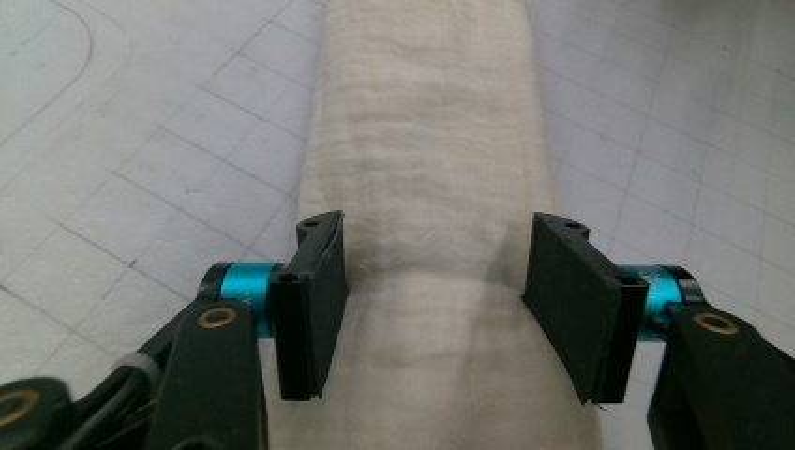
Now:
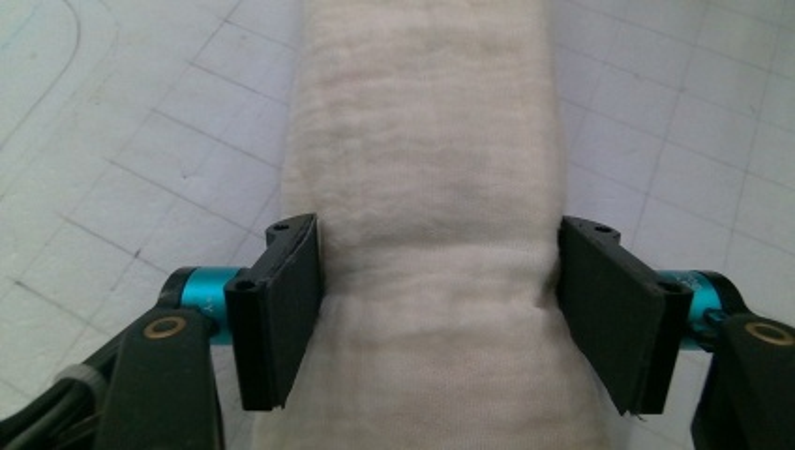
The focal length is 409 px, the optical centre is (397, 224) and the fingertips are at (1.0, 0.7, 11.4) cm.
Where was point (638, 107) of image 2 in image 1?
[604, 163]
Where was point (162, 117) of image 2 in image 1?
[168, 134]
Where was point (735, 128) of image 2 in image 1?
[682, 188]
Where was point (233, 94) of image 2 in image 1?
[241, 120]
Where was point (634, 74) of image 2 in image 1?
[600, 135]
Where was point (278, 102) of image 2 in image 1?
[284, 131]
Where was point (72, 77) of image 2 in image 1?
[80, 89]
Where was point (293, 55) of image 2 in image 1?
[301, 90]
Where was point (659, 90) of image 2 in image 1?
[620, 151]
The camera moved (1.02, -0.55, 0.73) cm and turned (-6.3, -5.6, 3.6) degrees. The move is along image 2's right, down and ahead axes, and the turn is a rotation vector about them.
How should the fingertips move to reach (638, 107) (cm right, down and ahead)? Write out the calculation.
Same point in image 1: (604, 163)
Lens distortion: small
Without the rotation = (604, 163) rotated by (6.3, 5.6, -3.6) degrees = (657, 96)
Parallax in x = 657 - 638 = 19 px
Pixels from centre = 657 - 397 = 260 px
Depth = (focal length * move right - pixels from centre * move ahead) / parallax = (409 * 1.02 - 260 * 0.73) / 19 = (417.18 - 189.8) / 19 = 227.38 / 19 = 12.0 cm
Right of the camera = (x - centre x) * depth / focal length = (638 - 397) * 12.0 / 409 = 7.1 cm
Down from the camera = (y - centre y) * depth / focal length = (107 - 224) * 12.0 / 409 = -3.4 cm
From the fingertips = (right, down, depth) - fingertips = (7.1, -3.4, 12.0) - (1.0, 0.7, 11.4) = (6.1, -4.1, 0.6) cm
Would the fingertips close on that exact spot? no
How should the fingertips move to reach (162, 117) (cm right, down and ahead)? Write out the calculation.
Same point in image 1: (168, 134)
Lens distortion: small
Without the rotation = (168, 134) rotated by (6.3, 5.6, -3.6) degrees = (206, 104)
Parallax in x = 206 - 162 = 44 px
Pixels from centre = 206 - 397 = -191 px
Depth = (focal length * move right - pixels from centre * move ahead) / parallax = (409 * 1.02 - (-191) * 0.73) / 44 = (417.18 - (-139.43)) / 44 = 556.61 / 44 = 12.7 cm
Right of the camera = (x - centre x) * depth / focal length = (162 - 397) * 12.7 / 409 = -7.3 cm
Down from the camera = (y - centre y) * depth / focal length = (117 - 224) * 12.7 / 409 = -3.3 cm
From the fingertips = (right, down, depth) - fingertips = (-7.3, -3.3, 12.7) - (1.0, 0.7, 11.4) = (-8.3, -4.0, 1.3) cm
Would the fingertips close on that exact spot? no
